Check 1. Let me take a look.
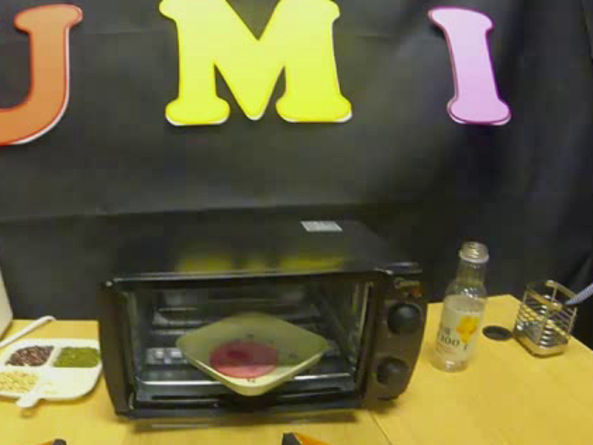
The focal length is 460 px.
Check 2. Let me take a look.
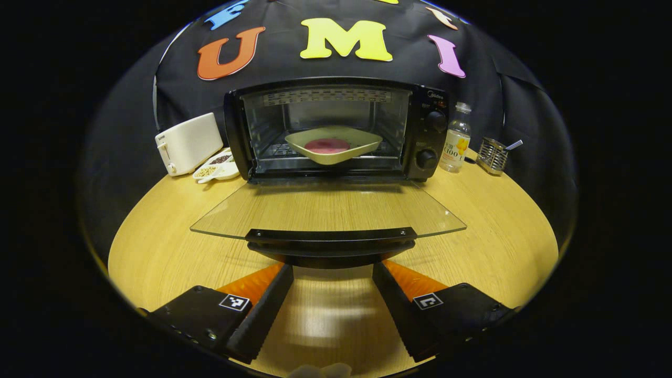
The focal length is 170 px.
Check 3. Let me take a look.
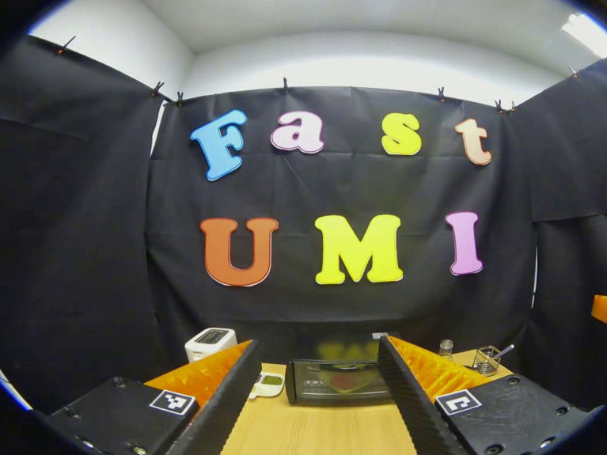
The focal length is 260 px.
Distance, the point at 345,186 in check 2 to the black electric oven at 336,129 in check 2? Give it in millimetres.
134 millimeters
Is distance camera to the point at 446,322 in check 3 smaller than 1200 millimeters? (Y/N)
Y
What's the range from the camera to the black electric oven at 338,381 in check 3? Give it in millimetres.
490 millimeters
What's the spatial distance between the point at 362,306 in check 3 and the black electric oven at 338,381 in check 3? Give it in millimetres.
391 millimeters
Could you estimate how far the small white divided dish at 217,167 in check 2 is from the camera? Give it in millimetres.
302 millimeters
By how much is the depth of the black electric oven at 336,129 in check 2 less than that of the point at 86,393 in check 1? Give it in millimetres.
125 millimeters
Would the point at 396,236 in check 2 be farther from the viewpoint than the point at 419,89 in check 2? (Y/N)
N
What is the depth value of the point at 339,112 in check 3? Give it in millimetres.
971 millimeters
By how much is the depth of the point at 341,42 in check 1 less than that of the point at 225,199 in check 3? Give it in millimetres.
180 millimeters
